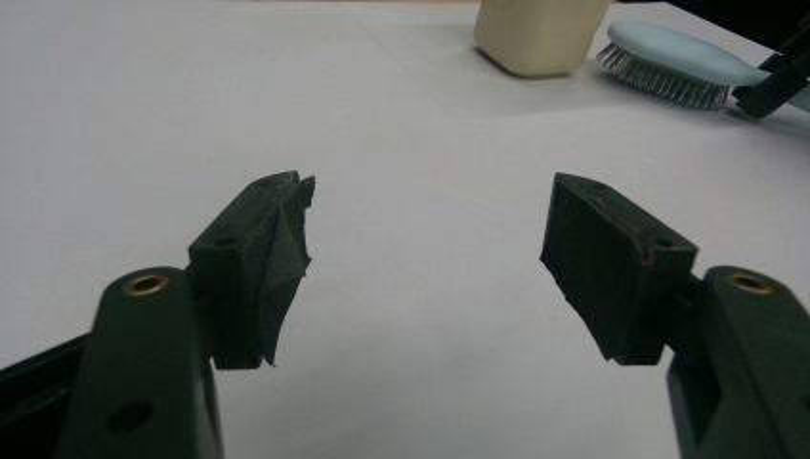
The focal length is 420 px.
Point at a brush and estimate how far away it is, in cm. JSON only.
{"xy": [660, 60], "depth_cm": 31.9}
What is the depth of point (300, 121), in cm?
24.8
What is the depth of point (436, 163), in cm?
23.8
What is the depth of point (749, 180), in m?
0.281
